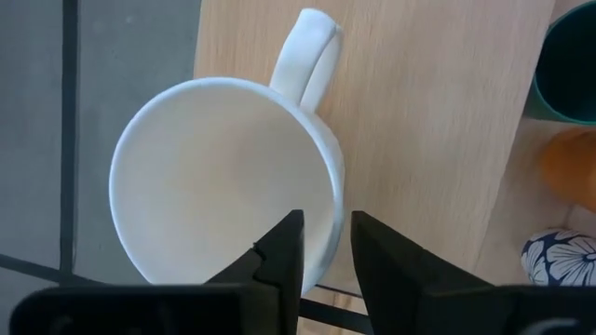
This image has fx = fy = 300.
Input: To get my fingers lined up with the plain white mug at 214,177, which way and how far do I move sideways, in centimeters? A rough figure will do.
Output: About 5cm left.
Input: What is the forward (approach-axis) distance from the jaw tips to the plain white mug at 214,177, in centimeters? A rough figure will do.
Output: 4cm more.
